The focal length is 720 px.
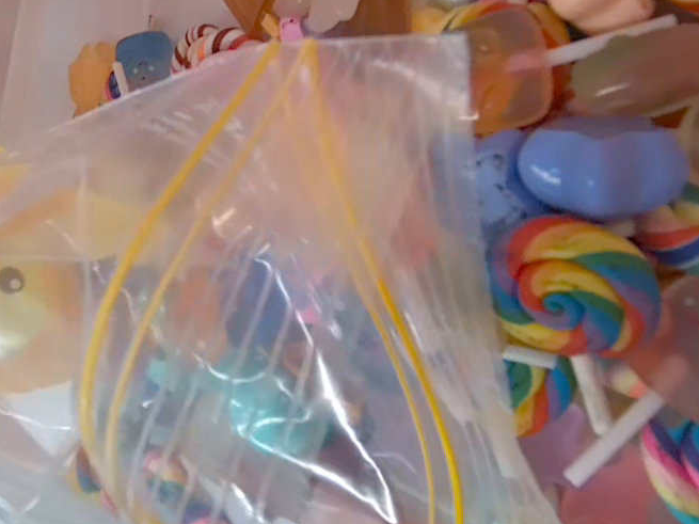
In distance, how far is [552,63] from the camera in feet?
0.463

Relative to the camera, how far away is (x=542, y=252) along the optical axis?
13.4cm

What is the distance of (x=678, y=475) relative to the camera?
0.151 m

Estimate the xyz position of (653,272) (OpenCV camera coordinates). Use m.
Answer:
(0.047, 0.001, 0.134)

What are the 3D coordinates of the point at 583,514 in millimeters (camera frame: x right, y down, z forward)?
(43, 46, 165)

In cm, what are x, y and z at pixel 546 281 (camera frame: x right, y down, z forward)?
(3.2, 0.2, 13.6)

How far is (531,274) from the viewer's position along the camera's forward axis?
0.137 m

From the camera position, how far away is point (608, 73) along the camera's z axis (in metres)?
0.134

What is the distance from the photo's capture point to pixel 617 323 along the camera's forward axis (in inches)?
5.31

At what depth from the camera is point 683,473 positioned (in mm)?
151

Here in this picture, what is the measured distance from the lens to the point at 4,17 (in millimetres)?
295

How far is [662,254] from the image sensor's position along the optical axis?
0.445ft
